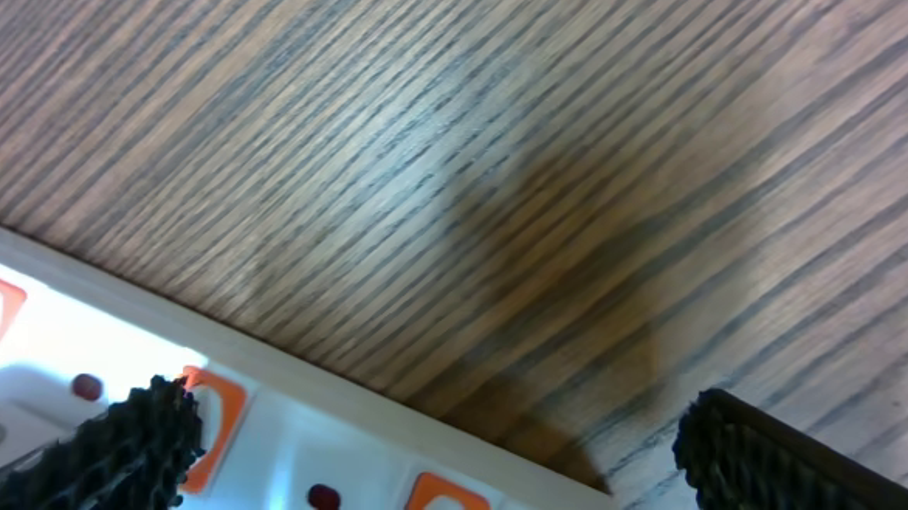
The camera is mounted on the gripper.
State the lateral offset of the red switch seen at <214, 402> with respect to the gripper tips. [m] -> left by 0.048 metres
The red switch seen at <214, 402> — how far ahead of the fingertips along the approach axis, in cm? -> approx. 0.7 centimetres
